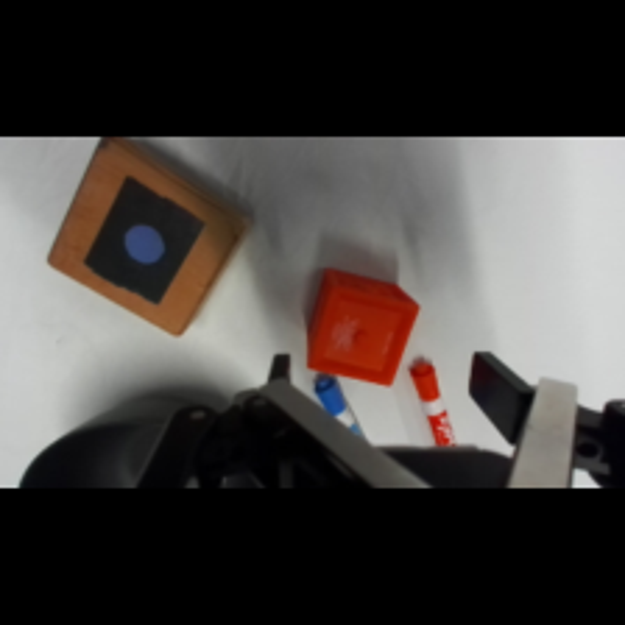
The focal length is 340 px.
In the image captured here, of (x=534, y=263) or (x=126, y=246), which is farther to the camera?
(x=534, y=263)

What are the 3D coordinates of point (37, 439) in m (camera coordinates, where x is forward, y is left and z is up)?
(0.274, 0.224, -0.100)

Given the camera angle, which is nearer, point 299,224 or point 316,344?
point 316,344

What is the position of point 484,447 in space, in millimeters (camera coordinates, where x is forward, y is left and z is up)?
(282, -142, -110)

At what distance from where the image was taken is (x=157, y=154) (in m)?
0.214

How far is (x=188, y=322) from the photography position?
21.0cm

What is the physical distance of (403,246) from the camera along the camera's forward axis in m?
0.232

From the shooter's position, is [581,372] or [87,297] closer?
[87,297]

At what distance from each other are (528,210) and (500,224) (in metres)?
0.020

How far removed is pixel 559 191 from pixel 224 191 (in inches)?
8.69

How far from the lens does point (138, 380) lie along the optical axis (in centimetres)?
26.0

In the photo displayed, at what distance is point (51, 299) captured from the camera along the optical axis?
9.46 inches

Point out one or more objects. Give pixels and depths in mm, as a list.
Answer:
- blue marker (333,403): 253 mm
- red-capped marker (431,403): 256 mm
- red cube (361,327): 196 mm

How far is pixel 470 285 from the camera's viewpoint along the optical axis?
24.1 cm

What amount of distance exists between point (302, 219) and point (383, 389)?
14.3cm

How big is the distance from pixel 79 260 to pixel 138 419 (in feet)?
0.329

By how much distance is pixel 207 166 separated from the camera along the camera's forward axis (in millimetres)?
216

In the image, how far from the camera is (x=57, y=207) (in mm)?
222
